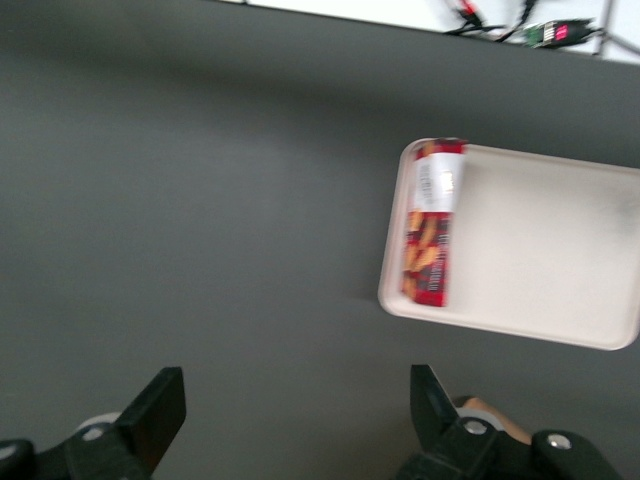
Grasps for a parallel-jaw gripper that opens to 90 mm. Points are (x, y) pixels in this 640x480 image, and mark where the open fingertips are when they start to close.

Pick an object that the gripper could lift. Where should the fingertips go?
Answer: [[409, 192], [465, 202]]

